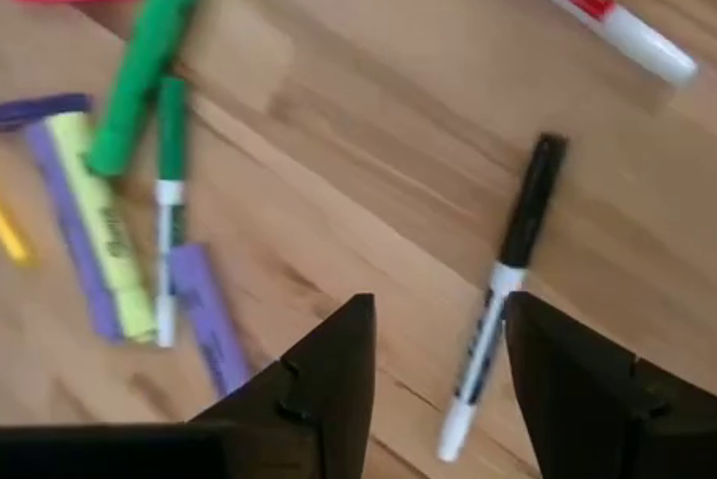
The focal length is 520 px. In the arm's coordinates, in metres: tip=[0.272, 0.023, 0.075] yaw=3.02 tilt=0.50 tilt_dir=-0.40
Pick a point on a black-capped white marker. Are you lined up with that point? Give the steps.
Black-capped white marker: pixel (503, 279)
Spot straight below the gripper: (536, 231)
Offset right in the image ≈ -0.011 m
Offset up in the image ≈ -0.019 m
Image right, in the arm's axes = (cos(yaw), sin(yaw)) = (cos(3.02), sin(3.02)) = (-0.993, 0.121)
Image up, in the arm's axes = (-sin(yaw), cos(yaw)) = (-0.121, -0.993)
Move = offset right × image right + offset up × image up = -0.011 × (-0.993, 0.121) + (-0.019) × (-0.121, -0.993) = (0.013, 0.018) m
New position = tip + move = (0.272, 0.023) + (0.013, 0.018) = (0.285, 0.041) m
Length of the move = √(0.013² + 0.018²) = 0.022 m
Lined up (within 0.02 m)? 0.022 ≥ 0.02, so no
